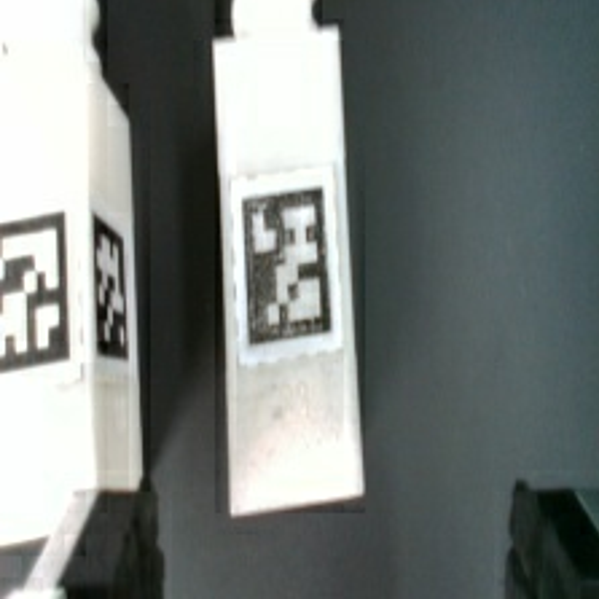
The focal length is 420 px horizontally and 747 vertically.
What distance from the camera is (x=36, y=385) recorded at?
0.316 feet

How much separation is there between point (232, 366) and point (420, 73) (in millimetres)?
84

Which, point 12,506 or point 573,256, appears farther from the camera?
point 573,256

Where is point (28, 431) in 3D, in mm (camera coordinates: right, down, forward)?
(-61, 17, 96)

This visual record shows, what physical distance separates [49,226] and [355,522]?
9.1 centimetres

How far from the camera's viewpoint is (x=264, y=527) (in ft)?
0.41

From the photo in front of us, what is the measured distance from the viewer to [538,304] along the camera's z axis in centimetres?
13.3

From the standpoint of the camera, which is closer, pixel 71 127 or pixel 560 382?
pixel 71 127

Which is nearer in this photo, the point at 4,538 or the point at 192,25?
the point at 4,538

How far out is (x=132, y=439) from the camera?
11.9cm

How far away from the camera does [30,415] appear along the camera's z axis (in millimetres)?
96

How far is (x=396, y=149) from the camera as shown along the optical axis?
135 mm

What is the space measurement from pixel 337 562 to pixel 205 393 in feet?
0.16

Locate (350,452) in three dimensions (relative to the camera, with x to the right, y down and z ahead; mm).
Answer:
(11, 19, 95)

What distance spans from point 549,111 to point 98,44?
14.6 cm

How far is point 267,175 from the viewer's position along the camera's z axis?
0.10 meters

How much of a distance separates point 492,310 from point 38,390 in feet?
0.41

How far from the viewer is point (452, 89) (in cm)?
13.7

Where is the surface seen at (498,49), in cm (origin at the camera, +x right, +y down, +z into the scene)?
(6.5, -4.6, 13.9)

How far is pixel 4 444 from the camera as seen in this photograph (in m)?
0.10

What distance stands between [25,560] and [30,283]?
0.05 m
